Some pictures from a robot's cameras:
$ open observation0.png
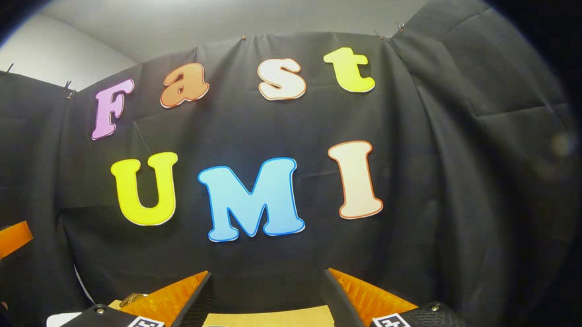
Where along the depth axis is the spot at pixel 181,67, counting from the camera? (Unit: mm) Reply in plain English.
Somewhere near 794 millimeters.

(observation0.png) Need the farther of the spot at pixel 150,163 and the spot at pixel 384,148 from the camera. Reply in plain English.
The more distant is the spot at pixel 384,148.

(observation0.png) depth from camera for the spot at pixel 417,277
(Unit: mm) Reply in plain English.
I'd estimate 643 millimeters.

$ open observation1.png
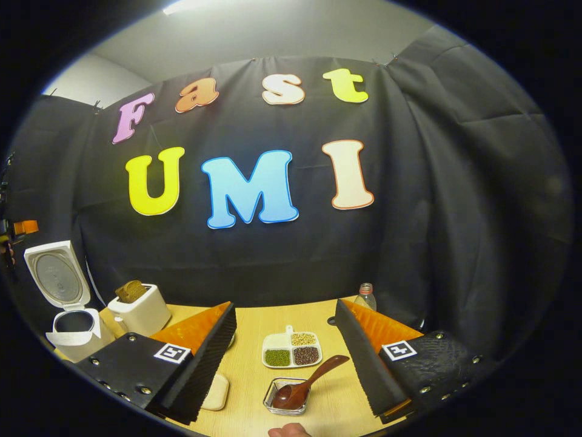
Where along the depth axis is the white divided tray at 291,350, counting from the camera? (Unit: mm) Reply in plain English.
Approximately 419 millimeters.

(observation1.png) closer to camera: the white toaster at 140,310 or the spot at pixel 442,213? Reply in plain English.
It's the white toaster at 140,310.

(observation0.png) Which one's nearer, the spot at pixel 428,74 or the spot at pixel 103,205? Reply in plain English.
The nearer one is the spot at pixel 103,205.

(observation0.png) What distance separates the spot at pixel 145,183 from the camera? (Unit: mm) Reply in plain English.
I'd say 691 millimeters.

